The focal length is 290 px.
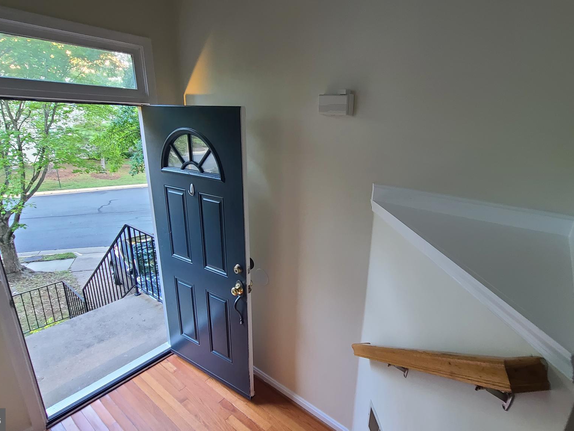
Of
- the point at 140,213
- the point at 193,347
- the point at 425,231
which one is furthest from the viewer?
the point at 140,213

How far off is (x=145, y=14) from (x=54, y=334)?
3138 mm

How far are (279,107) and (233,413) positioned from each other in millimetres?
2071

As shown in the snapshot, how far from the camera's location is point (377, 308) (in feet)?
4.51

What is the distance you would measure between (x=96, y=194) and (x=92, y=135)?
8.79 feet

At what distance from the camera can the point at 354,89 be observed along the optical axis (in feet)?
4.52

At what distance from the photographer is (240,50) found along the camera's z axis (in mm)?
1777

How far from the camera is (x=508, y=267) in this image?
740 mm

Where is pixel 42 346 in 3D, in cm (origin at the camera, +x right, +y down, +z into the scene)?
(-229, 124, 307)

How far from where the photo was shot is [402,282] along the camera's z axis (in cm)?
112

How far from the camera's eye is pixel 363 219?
4.91 ft

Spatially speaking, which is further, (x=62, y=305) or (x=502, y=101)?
(x=62, y=305)

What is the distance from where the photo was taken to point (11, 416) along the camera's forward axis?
1.91 meters

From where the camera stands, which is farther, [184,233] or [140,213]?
[140,213]

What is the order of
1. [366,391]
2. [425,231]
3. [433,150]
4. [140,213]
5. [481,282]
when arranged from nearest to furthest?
[481,282] < [425,231] < [433,150] < [366,391] < [140,213]

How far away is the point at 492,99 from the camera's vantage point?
40.5 inches

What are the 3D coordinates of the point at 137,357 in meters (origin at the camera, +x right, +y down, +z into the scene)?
(-1.28, 1.24, 2.71)

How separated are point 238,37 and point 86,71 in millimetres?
908

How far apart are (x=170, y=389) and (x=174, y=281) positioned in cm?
80

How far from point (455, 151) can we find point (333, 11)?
871 mm

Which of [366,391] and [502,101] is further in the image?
[366,391]

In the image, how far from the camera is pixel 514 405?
0.57m

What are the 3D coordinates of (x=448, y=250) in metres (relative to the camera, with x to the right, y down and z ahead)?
(0.50, 0.11, 0.85)
